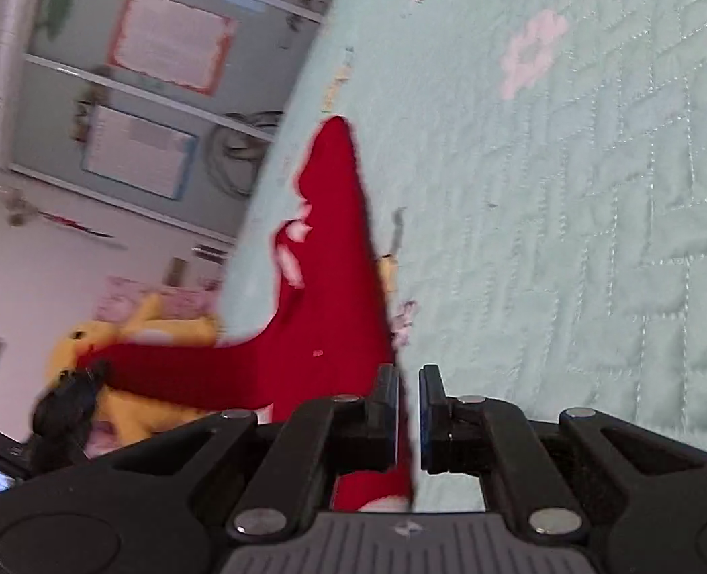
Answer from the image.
Pixel (x=286, y=126) is at a depth of 1.32 m.
The range from the camera to pixel (x=207, y=108) is 2.44 m.
The range from the camera to pixel (x=84, y=38) is 2.12 m.
Of pixel (x=701, y=272) and pixel (x=647, y=70), the shallower in depth is pixel (x=701, y=272).
Of pixel (x=679, y=227) and pixel (x=171, y=105), the camera is farther from pixel (x=171, y=105).
The actual distance between pixel (x=84, y=38) and pixel (x=679, y=227) is close to 2.83 m.
A string stretched from pixel (x=286, y=126) to pixel (x=171, y=105) would measure 1.43 m.
